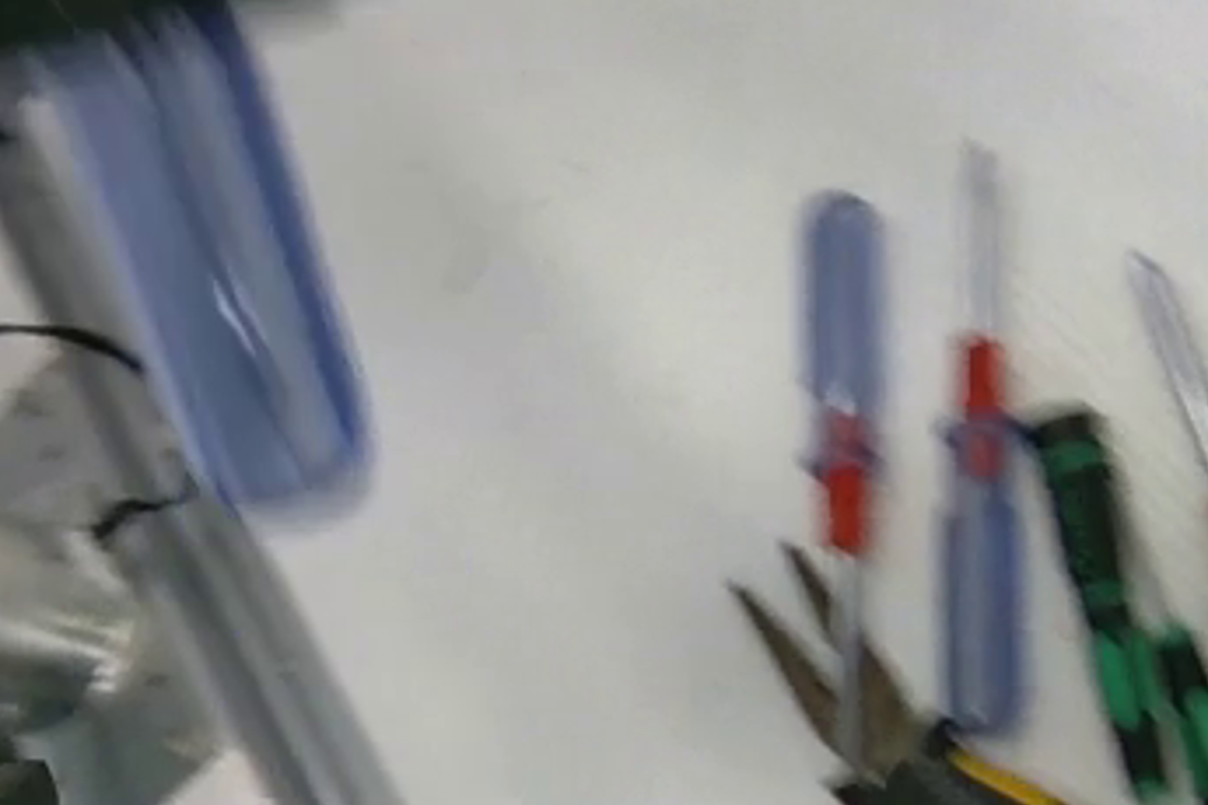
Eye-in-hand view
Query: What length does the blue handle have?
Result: That's around 1.9 inches.
